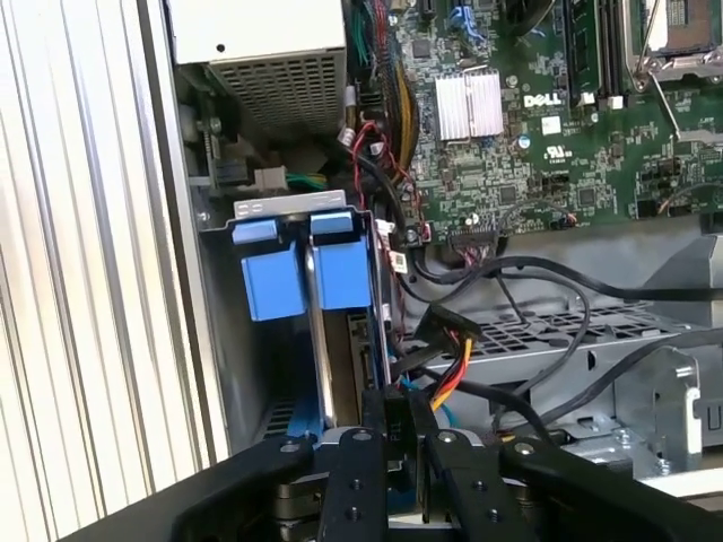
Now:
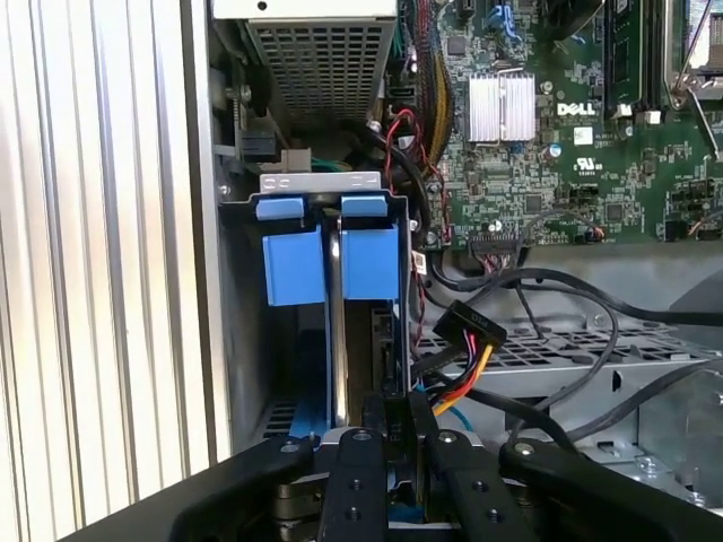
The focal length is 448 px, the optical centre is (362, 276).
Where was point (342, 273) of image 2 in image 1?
[318, 286]
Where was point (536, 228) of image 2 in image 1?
[512, 218]
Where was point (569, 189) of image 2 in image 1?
[542, 177]
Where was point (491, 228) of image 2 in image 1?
[469, 222]
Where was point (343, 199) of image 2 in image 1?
[312, 218]
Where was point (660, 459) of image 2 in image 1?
[634, 430]
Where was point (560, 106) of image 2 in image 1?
[527, 98]
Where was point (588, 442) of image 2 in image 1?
[568, 419]
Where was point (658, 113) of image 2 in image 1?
[620, 98]
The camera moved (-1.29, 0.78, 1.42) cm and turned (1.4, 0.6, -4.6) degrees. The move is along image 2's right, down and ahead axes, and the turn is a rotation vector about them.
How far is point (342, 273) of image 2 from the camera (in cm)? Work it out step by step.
In image 1: (318, 286)
Lens distortion: small
Without the rotation = (318, 286) rotated by (-1.4, -0.6, 4.6) degrees = (312, 293)
Parallax in x = 312 - 342 = -30 px
Pixels from centre = 312 - 362 = -50 px
Depth = (focal length * move right - pixels from centre * move ahead) / parallax = (448 * (-1.29) - (-50) * 1.42) / (-30) = (-577.92 - (-71)) / (-30) = -506.92 / (-30) = 16.9 cm
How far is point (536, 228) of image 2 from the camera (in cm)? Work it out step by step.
In image 1: (512, 218)
Lens distortion: small
Without the rotation = (512, 218) rotated by (-1.4, -0.6, 4.6) degrees = (510, 241)
Parallax in x = 510 - 536 = -26 px
Pixels from centre = 510 - 362 = 148 px
Depth = (focal length * move right - pixels from centre * move ahead) / parallax = (448 * (-1.29) - 148 * 1.42) / (-26) = (-577.92 - 210.16) / (-26) = -788.08 / (-26) = 30.3 cm
